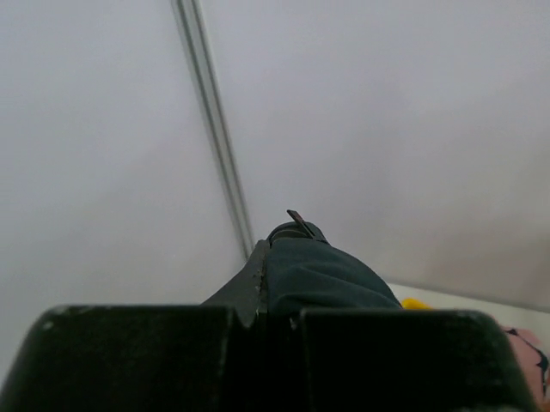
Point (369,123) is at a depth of 21in.
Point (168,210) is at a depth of 21in.
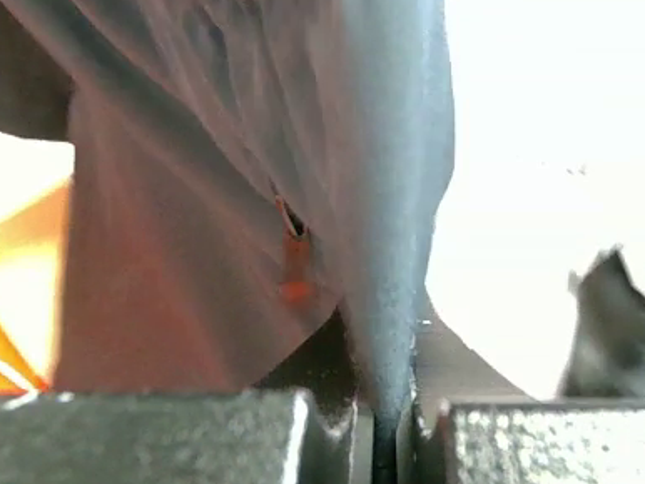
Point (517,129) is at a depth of 28in.
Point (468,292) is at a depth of 22in.
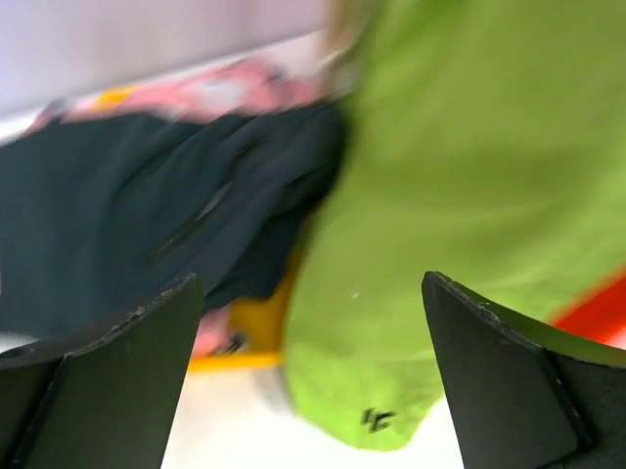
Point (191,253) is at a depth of 14in.
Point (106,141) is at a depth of 14in.
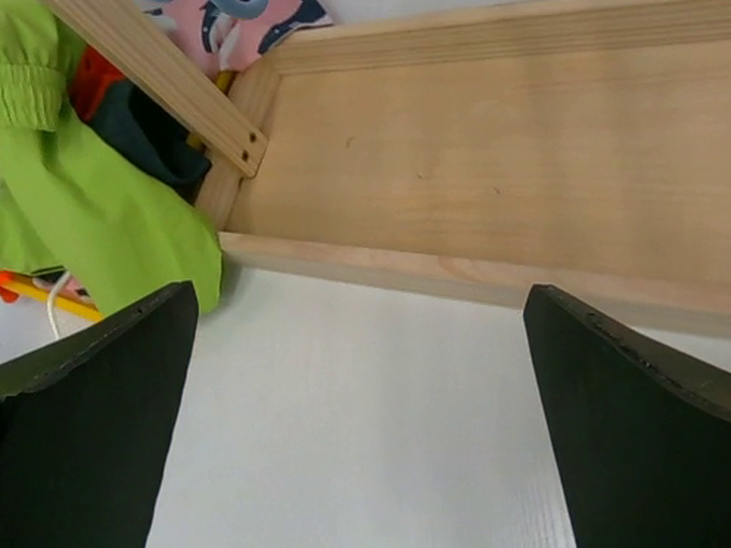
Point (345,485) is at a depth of 14in.
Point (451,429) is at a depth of 13in.
